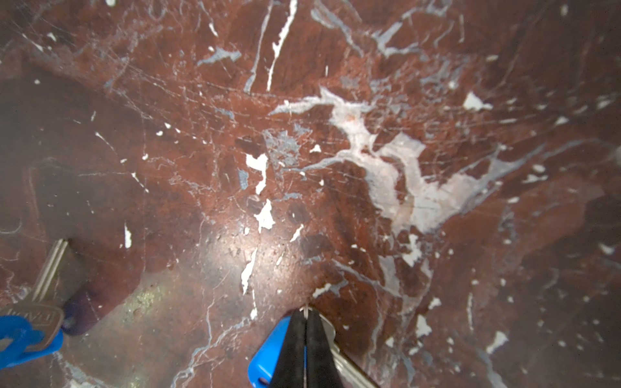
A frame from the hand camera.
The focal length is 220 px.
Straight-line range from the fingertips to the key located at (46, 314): 13.9 centimeters.
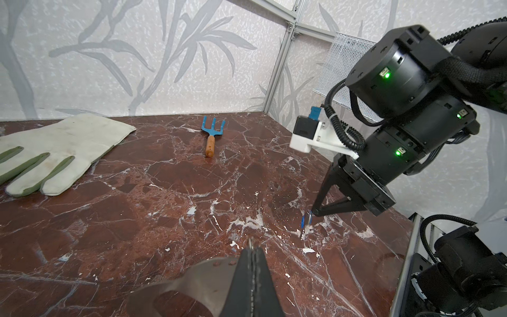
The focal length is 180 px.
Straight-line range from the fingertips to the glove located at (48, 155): 43.8 centimeters.
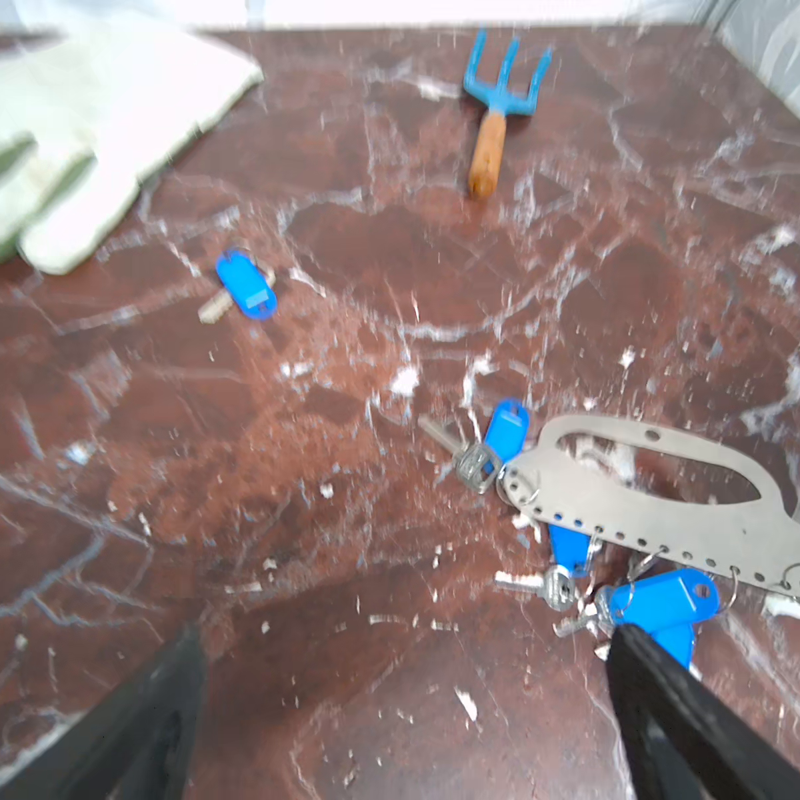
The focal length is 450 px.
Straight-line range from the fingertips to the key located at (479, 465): 16.7 centimeters.
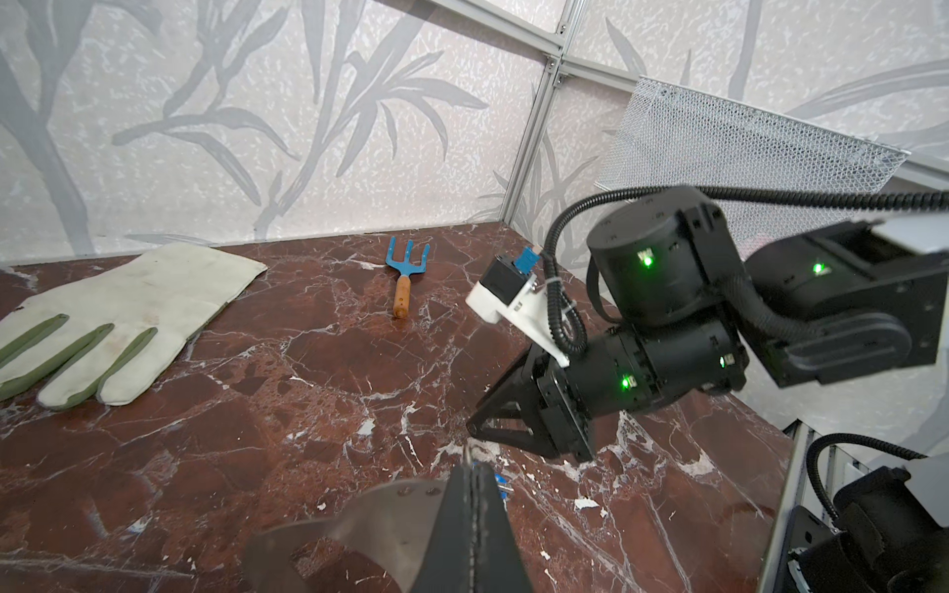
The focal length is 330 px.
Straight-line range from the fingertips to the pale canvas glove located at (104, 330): 44.0 centimeters.
